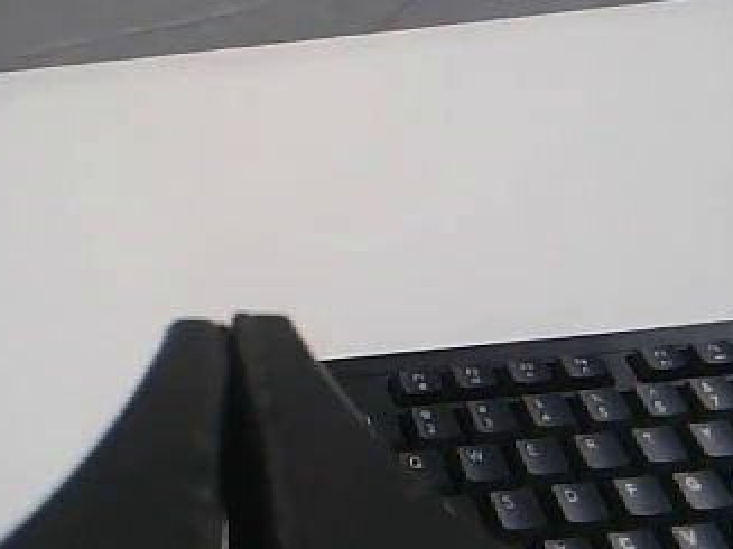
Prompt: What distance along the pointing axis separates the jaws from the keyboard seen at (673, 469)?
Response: I'd say 7.3 in.

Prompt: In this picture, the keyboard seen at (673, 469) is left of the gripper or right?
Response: The answer is right.

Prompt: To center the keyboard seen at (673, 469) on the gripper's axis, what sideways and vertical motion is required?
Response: It's 5.4 in to the right and 5.5 in down.

